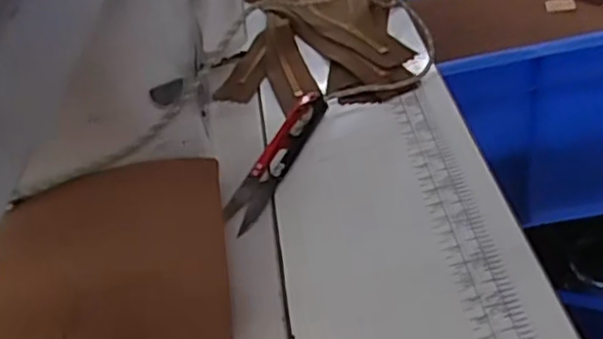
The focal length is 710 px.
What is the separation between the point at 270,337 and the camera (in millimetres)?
306

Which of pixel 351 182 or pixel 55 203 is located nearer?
pixel 55 203

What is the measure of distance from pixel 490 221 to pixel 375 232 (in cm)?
5.4

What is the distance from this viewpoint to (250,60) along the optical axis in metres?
0.468

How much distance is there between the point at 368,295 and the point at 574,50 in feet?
1.076

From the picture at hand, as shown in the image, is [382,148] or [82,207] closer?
[82,207]

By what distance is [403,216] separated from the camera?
341mm

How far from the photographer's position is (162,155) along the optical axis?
347 mm

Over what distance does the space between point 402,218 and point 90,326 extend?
15.1cm

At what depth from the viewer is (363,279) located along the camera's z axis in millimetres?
315

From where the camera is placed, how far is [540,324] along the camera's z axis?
0.940ft

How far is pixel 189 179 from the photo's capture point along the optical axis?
1.147 feet

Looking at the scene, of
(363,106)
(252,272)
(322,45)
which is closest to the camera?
(252,272)

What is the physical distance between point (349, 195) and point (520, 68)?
252mm

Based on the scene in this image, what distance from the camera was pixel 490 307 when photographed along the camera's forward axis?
0.970 feet

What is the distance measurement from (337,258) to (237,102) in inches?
6.16

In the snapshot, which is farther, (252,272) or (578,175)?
(578,175)

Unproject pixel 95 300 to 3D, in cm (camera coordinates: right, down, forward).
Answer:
(-9.3, 5.9, 32.0)

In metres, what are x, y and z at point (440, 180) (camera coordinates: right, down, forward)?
(0.070, 0.005, 0.359)

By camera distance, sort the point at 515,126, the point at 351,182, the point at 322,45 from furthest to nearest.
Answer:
the point at 515,126 → the point at 322,45 → the point at 351,182

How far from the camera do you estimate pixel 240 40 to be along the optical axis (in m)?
0.372

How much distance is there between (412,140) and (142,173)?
145 millimetres

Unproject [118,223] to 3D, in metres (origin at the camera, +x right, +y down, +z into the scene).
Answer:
(-0.087, 0.026, 0.337)
